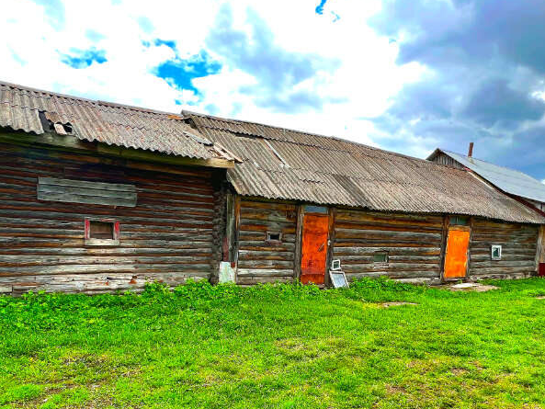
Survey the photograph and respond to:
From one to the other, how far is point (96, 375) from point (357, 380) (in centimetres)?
360

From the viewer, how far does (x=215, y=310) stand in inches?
323

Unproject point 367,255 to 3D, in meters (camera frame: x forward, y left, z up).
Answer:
(13.40, -3.43, -1.97)

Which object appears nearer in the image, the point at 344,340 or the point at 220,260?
the point at 344,340

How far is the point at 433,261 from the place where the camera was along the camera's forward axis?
49.4 feet

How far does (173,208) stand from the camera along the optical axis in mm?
10111

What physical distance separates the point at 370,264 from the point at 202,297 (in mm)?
6891

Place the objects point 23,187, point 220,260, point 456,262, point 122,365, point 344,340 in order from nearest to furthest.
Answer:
point 122,365
point 344,340
point 23,187
point 220,260
point 456,262

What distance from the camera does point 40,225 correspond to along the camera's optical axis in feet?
28.0

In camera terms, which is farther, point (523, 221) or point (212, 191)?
point (523, 221)

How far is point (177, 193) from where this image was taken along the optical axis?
1021cm

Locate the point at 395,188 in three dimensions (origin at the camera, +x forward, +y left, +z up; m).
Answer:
(15.39, -4.97, 0.50)

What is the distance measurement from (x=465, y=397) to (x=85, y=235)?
8542 mm

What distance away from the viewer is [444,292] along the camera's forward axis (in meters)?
13.0

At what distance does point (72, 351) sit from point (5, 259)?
13.1ft

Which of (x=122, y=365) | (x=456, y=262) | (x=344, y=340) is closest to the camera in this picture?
(x=122, y=365)

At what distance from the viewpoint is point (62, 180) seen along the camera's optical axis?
8.82 metres

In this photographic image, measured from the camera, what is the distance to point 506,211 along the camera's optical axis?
60.4 ft

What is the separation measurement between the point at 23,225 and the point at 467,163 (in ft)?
79.0

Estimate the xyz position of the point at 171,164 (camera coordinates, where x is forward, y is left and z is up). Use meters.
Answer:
(10.06, 2.71, 0.97)

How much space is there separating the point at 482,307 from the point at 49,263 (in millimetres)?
11707

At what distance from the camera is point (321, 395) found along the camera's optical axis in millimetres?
4406
